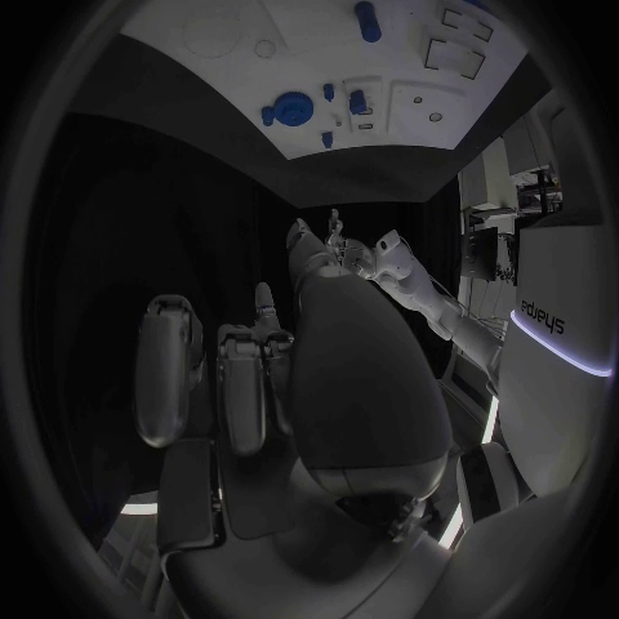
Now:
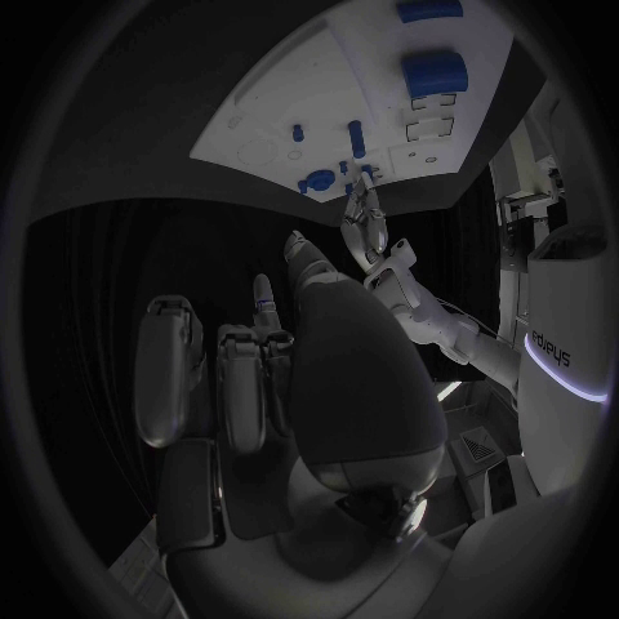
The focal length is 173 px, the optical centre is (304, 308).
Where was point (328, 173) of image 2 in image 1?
[305, 99]
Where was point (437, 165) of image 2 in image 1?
[439, 129]
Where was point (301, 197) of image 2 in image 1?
[262, 142]
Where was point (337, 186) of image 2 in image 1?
[313, 129]
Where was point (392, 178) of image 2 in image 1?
[381, 137]
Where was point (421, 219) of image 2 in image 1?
[387, 216]
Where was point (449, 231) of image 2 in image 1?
[414, 232]
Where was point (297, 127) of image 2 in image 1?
out of view
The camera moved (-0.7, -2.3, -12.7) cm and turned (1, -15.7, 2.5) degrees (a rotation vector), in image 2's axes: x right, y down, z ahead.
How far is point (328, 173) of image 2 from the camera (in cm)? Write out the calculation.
Same point in image 1: (305, 99)
Lens distortion: too large to triangulate
Estimated depth ~ 30.7 cm
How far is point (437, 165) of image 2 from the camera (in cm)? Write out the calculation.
Same point in image 1: (439, 129)
Lens distortion: too large to triangulate
Estimated depth ~ 25.0 cm
